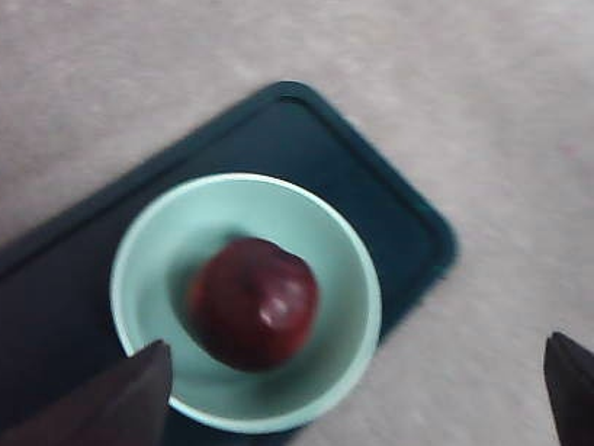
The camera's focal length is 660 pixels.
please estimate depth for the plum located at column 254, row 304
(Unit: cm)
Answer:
30.8
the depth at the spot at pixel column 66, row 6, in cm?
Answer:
42.7
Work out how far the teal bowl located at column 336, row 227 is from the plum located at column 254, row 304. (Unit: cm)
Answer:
6.2
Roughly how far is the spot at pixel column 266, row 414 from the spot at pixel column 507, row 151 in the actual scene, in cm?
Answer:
26.5
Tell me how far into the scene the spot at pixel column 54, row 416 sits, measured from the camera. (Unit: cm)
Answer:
9.7
